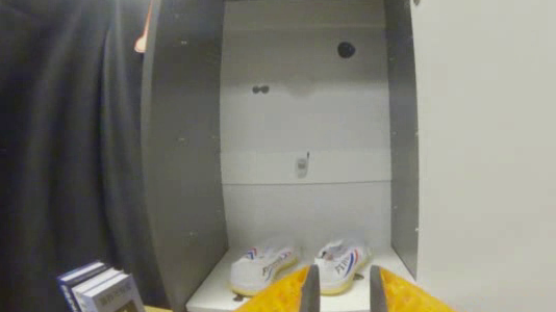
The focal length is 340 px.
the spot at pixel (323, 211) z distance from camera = 68.8 cm
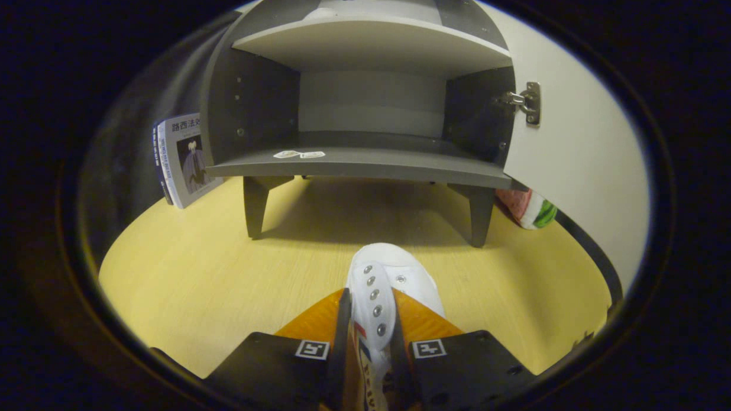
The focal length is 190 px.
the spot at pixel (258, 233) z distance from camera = 24.4 cm
